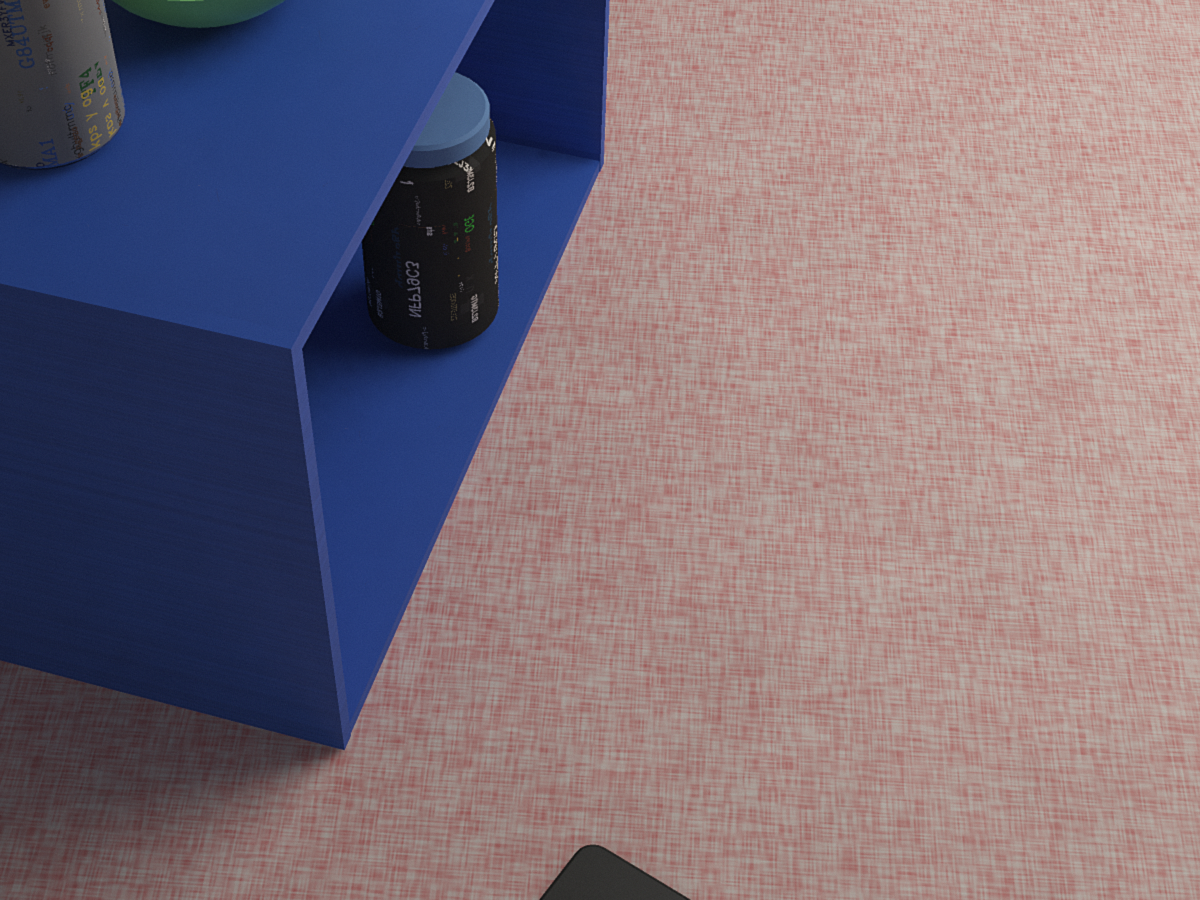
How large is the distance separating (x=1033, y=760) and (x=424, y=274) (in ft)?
1.350

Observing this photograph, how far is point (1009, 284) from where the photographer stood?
1.158 m

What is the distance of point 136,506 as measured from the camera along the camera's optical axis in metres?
0.823

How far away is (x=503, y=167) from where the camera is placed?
3.955ft

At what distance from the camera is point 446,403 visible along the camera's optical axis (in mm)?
1067

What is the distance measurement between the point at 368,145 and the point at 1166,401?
0.526 m

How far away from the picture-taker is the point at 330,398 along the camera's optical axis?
1.068m

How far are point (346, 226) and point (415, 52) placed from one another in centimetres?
11.8

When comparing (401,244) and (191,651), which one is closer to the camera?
(191,651)

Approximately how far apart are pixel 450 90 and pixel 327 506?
0.759 feet

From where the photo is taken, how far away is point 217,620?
871mm

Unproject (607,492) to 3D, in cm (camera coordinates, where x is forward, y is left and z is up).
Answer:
(103.8, -0.4, -2.3)

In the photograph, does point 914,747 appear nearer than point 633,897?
No

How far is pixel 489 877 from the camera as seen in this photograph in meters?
0.880

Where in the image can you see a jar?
(439, 230)

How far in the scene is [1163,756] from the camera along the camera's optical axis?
3.063 feet

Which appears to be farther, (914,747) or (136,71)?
(914,747)

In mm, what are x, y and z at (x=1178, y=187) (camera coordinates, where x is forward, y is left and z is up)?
(1224, -372, 169)
